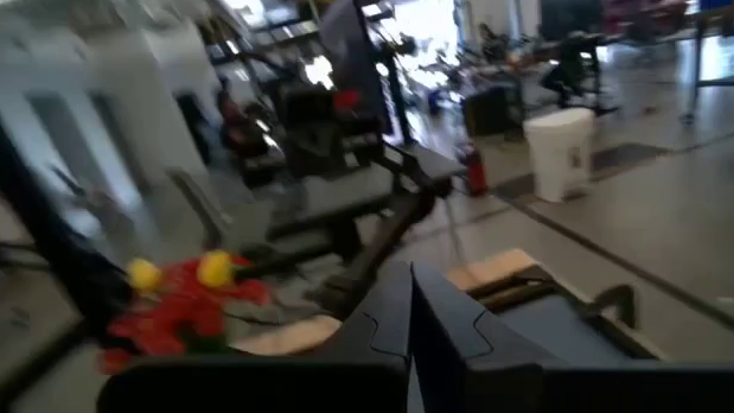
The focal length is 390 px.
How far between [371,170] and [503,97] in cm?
373.8

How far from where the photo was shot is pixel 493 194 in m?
3.234

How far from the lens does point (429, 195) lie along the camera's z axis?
0.805m

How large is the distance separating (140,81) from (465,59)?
396.0 centimetres

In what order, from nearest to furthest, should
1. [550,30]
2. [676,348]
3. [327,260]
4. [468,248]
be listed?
1. [327,260]
2. [676,348]
3. [468,248]
4. [550,30]

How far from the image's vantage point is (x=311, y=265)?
3.502 feet

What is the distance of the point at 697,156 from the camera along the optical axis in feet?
9.463

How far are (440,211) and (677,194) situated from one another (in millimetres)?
1618

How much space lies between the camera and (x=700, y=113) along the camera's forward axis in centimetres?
359.7

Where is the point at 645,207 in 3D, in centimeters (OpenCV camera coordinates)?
(181.4, 0.4, 245.0)

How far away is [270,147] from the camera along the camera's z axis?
1.603 ft

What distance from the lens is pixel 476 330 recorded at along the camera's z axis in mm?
66

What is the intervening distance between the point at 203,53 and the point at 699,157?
5131 mm

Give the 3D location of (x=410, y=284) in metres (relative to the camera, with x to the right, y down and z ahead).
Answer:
(0.010, 0.018, 0.088)

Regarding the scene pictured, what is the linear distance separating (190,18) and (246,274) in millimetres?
4661

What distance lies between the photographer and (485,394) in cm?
5.2

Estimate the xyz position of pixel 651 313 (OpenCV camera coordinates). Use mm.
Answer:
(1247, 471, 1642)

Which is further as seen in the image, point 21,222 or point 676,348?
point 676,348

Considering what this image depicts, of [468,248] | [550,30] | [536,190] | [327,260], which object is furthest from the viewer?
[550,30]

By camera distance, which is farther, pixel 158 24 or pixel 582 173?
pixel 158 24

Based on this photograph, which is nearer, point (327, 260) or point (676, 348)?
point (327, 260)

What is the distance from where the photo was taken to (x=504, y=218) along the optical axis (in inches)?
110.09

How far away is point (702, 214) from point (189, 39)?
5.219 m
